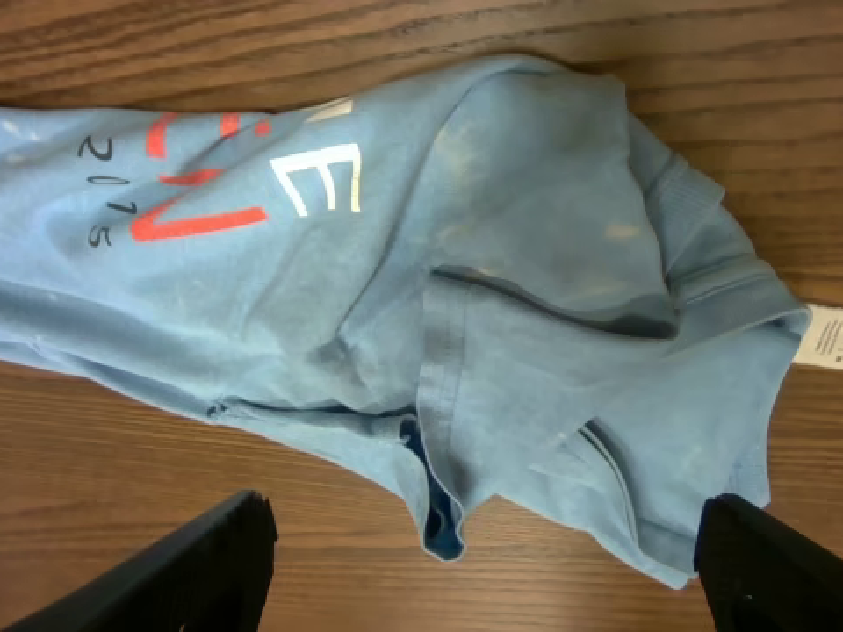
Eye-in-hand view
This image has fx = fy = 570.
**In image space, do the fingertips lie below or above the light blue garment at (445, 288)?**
The fingertips appear below the light blue garment at (445, 288) in the picture.

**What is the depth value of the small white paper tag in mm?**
Its depth is about 219 millimetres.

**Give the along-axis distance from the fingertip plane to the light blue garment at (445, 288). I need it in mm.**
About 120 millimetres, forward only.

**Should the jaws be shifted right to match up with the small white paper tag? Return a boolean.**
True

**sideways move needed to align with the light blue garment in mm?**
Probably 15 millimetres to the left.

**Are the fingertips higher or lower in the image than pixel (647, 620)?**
In the image, the fingertips appear higher than pixel (647, 620).

